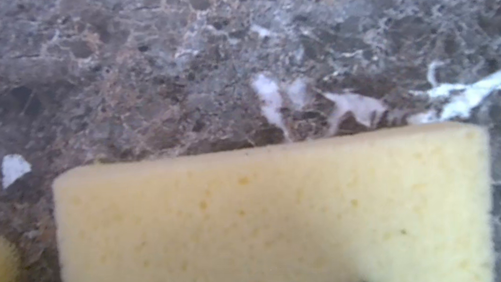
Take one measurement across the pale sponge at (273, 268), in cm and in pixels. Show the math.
Physical size ≈ 11.5 cm
Edge pixels: (62, 279), (493, 258)
Size in the image = √((493 - 62)² + (279 - 258)²) = 432 px
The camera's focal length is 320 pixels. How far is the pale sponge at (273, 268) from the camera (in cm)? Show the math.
Depth = focal length × physical size / size in the image = 320 × 11.5 / 432 = 8.5 cm
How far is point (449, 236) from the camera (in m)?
0.084
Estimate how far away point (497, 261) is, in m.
0.107
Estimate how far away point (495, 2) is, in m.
0.102
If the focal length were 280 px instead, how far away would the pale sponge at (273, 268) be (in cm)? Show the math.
Depth = focal length × physical size / size in the image = 280 × 11.5 / 432 = 7.5 cm
